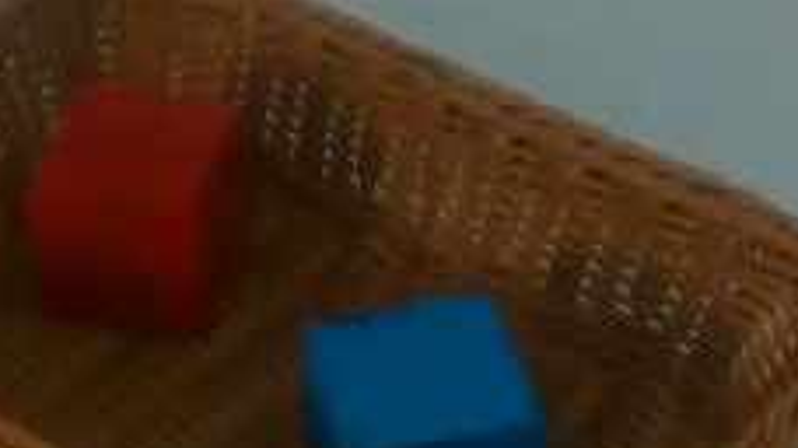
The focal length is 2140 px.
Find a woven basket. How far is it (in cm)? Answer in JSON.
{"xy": [701, 327], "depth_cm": 58.5}
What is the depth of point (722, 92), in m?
0.721
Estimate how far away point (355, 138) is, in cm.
64.0
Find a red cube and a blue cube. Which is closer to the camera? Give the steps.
Red cube: pixel (141, 187), depth ~ 58.5 cm
Blue cube: pixel (428, 446), depth ~ 51.5 cm
Depths: 51.5 < 58.5
Closer: blue cube
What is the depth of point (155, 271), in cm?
59.6
